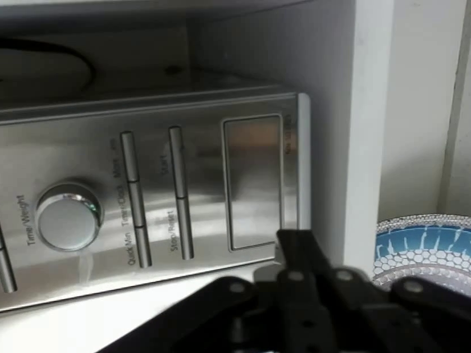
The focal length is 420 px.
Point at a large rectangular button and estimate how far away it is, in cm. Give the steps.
Pixel: (254, 188)
Edges: (250, 116), (259, 245)
Apparent size = √((259 − 250)² + (245 − 116)²) = 129 px
Real size ≈ 6.5 cm
Distance = focal length × real size / apparent size = 420 × 6.5 / 129 = 21.2 cm
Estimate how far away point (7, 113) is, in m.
0.176
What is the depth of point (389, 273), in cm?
65.8
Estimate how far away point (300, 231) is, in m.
0.162
